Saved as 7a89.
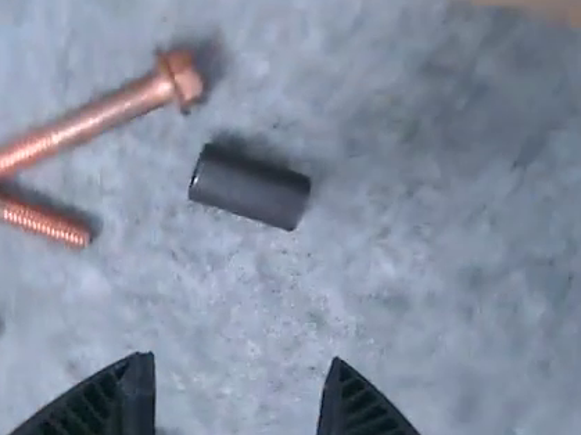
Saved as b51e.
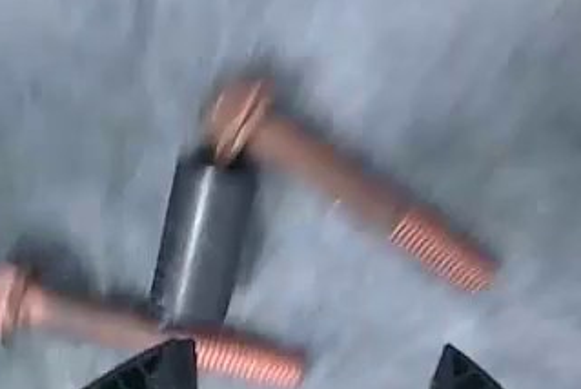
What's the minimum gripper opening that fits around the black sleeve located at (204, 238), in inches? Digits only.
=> 0.7
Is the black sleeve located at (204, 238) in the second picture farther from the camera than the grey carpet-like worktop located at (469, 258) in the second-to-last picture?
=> No
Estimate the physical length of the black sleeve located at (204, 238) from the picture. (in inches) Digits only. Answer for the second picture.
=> 1.4
